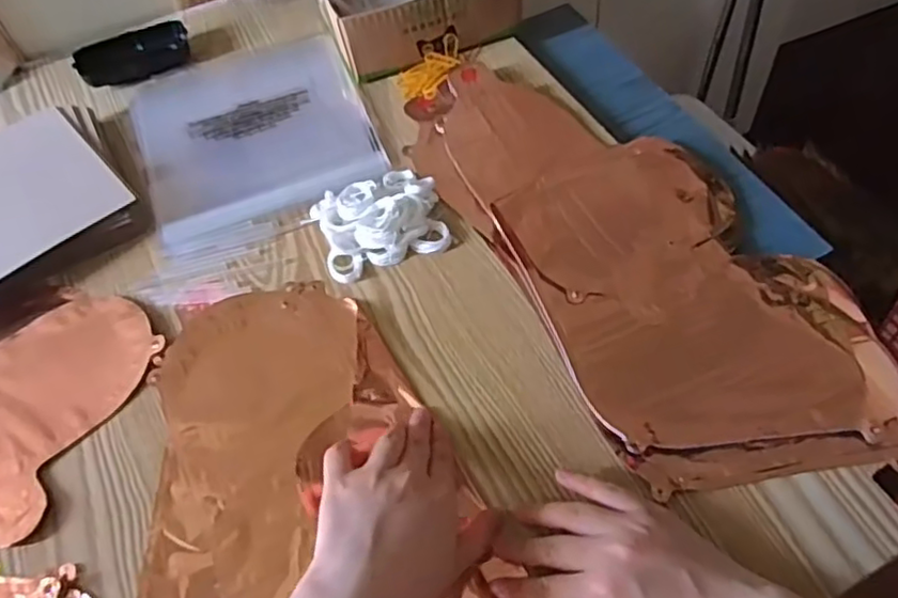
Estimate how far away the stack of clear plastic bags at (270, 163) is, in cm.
62.9
